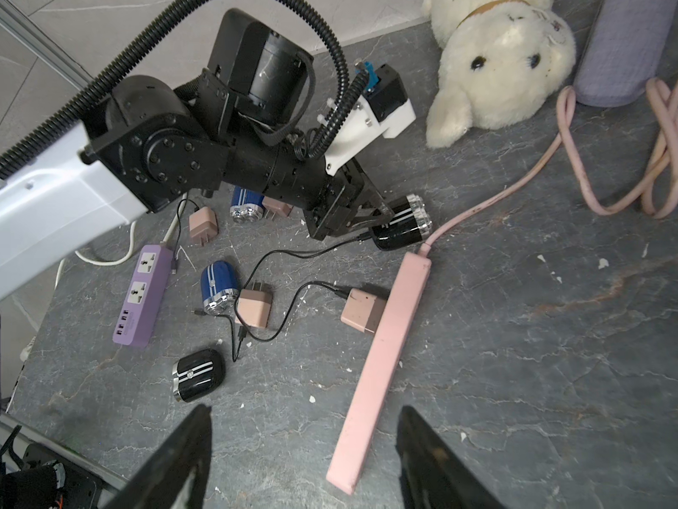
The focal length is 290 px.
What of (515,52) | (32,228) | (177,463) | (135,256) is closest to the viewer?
(177,463)

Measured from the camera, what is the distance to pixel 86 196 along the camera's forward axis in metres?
0.15

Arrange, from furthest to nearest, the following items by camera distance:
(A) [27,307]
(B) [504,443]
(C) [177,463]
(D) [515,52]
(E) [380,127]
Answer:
(A) [27,307]
(D) [515,52]
(B) [504,443]
(E) [380,127]
(C) [177,463]

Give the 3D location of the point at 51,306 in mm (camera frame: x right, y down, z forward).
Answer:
(-606, 103, 534)

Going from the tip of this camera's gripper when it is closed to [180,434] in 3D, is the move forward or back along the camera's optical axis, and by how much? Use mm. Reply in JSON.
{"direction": "back", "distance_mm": 26}

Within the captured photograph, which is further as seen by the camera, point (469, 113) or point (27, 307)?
point (27, 307)

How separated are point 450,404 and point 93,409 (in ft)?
1.75

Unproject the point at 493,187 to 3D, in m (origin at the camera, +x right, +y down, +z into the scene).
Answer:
(0.183, -0.075, 0.367)

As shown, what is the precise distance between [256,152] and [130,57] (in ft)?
0.30

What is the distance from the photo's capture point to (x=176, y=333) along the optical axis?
0.42 metres

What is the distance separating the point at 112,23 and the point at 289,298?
645 mm

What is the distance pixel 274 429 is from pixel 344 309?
0.16m

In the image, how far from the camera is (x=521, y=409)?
291mm

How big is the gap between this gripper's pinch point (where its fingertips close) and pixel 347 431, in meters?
0.22

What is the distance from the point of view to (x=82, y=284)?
527 mm

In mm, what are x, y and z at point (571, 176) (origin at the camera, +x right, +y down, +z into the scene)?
(255, -81, 348)

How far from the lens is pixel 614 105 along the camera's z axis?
13.59 inches

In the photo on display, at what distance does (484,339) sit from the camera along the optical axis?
31.6 cm

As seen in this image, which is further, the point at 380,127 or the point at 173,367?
the point at 173,367

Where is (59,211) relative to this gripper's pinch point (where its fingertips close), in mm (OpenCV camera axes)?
(-155, -75, 56)

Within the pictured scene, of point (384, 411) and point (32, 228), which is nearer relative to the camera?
point (32, 228)

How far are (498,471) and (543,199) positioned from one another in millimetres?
265

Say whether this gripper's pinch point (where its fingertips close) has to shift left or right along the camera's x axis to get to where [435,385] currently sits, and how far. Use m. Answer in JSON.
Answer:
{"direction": "right", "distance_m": 0.110}

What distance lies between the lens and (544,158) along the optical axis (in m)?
0.36

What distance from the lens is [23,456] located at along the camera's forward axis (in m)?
0.42

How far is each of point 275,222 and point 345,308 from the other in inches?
7.22

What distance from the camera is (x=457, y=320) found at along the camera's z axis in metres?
0.33
